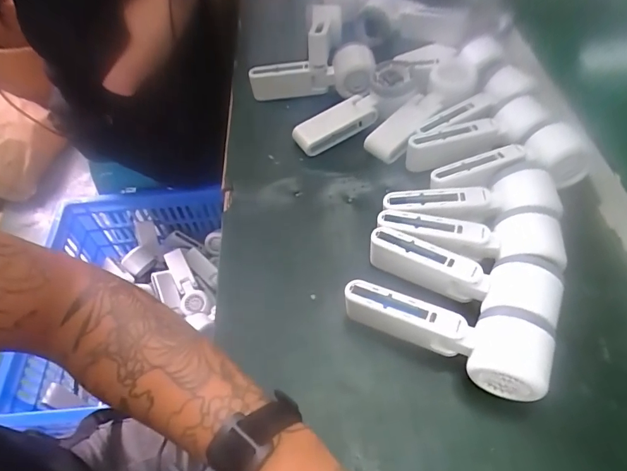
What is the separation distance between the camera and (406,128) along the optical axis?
480 mm

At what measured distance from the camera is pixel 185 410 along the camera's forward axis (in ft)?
0.930

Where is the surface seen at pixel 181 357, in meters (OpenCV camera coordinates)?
(-0.093, 0.086, 0.305)

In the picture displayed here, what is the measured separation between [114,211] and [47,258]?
618 millimetres

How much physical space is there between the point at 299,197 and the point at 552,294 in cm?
25.7

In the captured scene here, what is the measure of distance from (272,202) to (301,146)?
0.077m

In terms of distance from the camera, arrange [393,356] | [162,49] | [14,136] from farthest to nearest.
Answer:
1. [14,136]
2. [162,49]
3. [393,356]

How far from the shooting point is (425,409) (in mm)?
344

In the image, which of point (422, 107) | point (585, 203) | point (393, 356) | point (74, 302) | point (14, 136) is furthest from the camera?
point (14, 136)

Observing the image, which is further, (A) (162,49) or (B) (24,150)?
(B) (24,150)

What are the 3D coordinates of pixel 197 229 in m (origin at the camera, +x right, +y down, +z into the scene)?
(-0.255, -0.013, 0.951)

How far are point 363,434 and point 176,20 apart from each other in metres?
0.499

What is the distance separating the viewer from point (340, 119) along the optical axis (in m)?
0.494

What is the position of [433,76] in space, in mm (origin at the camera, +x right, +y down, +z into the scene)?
(142, -188, 512)

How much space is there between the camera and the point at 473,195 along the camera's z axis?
0.418 m

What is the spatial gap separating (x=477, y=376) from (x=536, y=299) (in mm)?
79

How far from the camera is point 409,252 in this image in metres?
0.385

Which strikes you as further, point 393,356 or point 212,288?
point 212,288

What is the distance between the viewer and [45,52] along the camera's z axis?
69.0 centimetres

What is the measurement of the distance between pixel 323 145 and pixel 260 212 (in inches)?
4.26

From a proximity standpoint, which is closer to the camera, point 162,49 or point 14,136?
point 162,49

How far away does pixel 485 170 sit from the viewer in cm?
42.7

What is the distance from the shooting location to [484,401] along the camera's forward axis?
34.8cm
